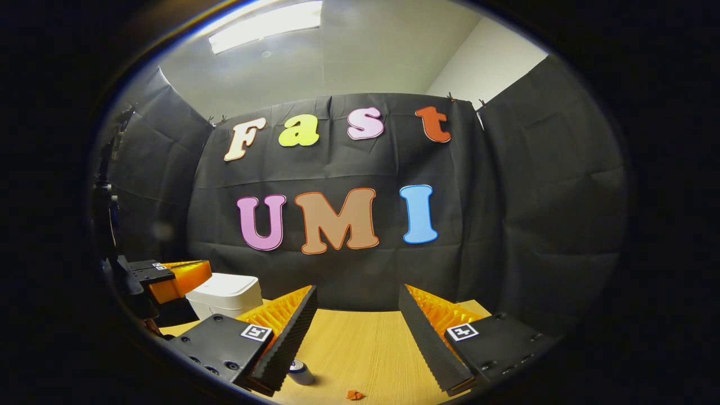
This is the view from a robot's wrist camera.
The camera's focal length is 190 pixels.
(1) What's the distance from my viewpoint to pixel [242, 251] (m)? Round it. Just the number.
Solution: 0.85
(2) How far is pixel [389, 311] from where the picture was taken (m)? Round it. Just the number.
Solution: 0.79
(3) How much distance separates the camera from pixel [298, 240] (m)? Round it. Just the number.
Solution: 0.85
